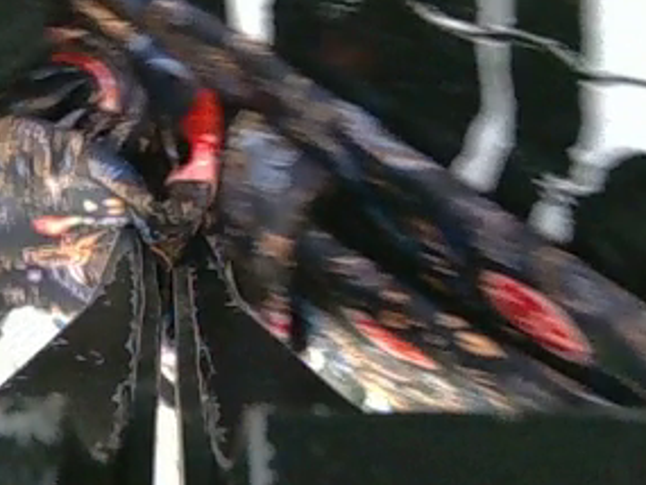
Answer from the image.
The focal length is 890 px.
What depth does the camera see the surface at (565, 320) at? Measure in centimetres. Approximately 10.2 cm.
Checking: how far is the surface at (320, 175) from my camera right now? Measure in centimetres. Approximately 11.9 cm.
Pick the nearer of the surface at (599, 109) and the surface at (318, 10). The surface at (599, 109).
